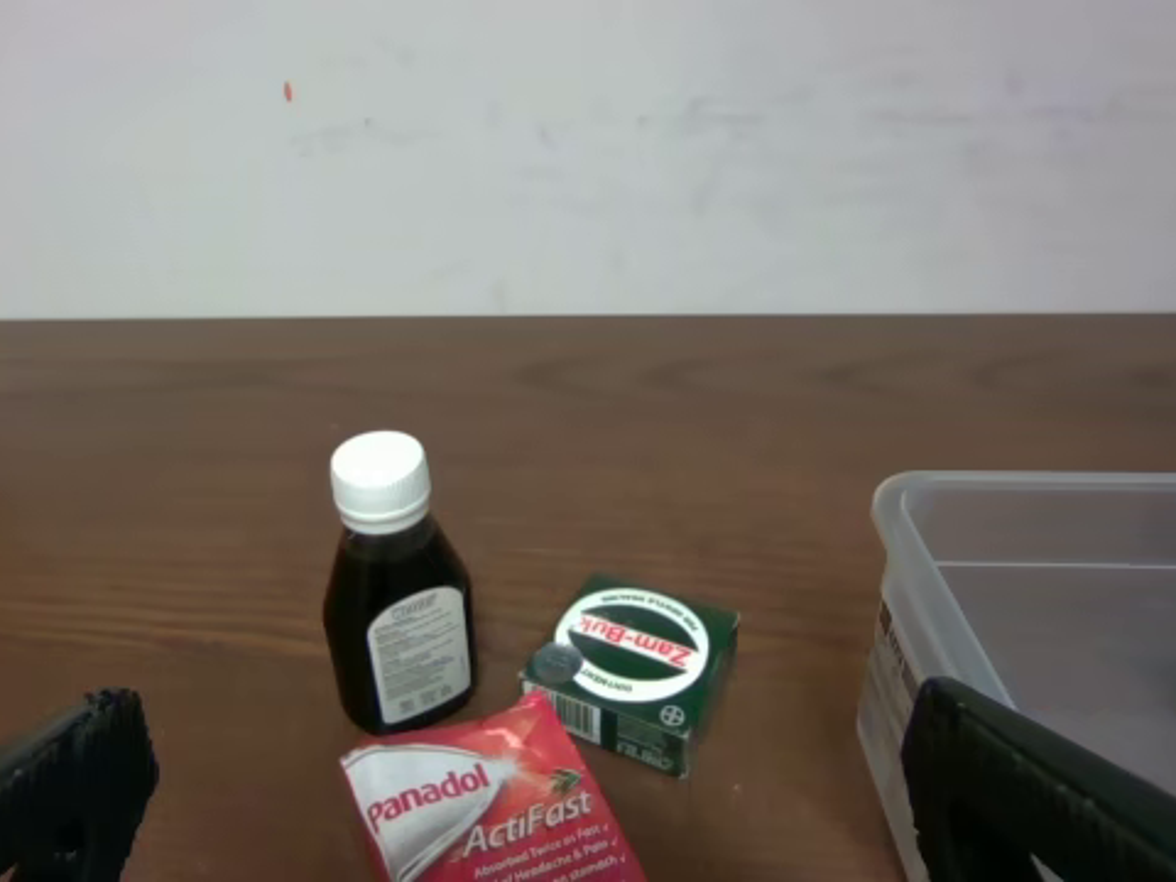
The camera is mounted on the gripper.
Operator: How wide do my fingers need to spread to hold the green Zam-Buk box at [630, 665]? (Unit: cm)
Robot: 6.1
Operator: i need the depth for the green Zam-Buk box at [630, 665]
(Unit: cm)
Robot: 28.2
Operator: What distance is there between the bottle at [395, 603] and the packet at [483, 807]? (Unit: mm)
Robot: 67
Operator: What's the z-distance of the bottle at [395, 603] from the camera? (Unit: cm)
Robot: 25.7
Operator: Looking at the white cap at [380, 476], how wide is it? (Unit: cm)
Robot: 2.9
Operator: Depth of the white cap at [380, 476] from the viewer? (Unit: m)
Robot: 0.243
